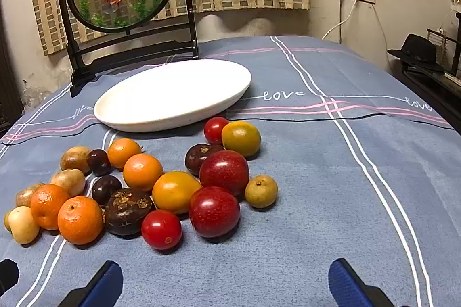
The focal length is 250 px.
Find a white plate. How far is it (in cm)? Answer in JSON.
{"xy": [185, 92], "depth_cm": 39.5}
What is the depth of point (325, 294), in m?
0.143
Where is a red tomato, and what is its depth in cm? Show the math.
Location: (161, 227)
Edge pixels: (161, 209), (161, 249)
Size in pixels = 249 − 209 = 40 px
True size ≈ 2.9 cm
Distance from the camera = focal length × true size / size in pixels = 250 × 2.9 / 40 = 18.1 cm
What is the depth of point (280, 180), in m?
0.229
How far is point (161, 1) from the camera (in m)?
0.465
